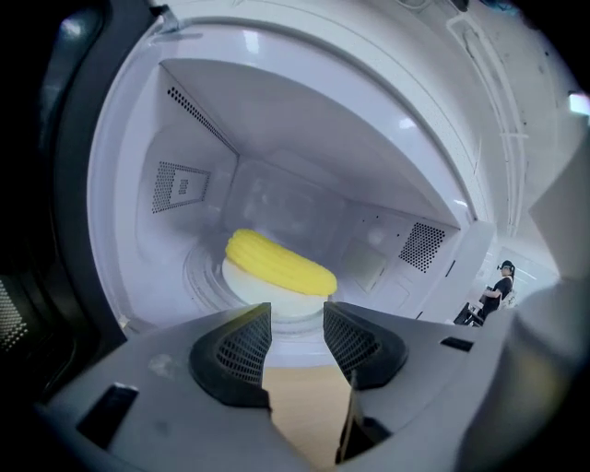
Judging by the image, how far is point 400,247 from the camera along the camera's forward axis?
0.16 metres

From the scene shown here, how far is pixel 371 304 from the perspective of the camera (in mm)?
170

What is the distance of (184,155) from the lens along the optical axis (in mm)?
119

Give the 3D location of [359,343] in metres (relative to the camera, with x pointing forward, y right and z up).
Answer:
(0.056, 0.032, -0.055)

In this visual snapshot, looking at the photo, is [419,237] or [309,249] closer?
[419,237]

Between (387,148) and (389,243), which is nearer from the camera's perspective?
(387,148)

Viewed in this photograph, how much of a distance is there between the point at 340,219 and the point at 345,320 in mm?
263

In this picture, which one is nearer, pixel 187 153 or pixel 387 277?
pixel 187 153

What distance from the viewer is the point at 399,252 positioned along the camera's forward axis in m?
0.16

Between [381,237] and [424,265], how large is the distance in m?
0.08

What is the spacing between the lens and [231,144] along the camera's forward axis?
203 millimetres

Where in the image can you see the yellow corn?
(281,263)

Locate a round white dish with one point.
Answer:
(268, 296)

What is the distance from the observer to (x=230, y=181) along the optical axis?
10.09 inches

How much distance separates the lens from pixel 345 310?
0.08m

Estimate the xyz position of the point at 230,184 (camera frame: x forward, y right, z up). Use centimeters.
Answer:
(26.2, -13.5, 10.3)

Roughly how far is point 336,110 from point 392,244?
0.18 metres

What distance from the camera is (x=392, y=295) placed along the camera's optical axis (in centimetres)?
14.9

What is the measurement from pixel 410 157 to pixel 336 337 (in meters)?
0.13
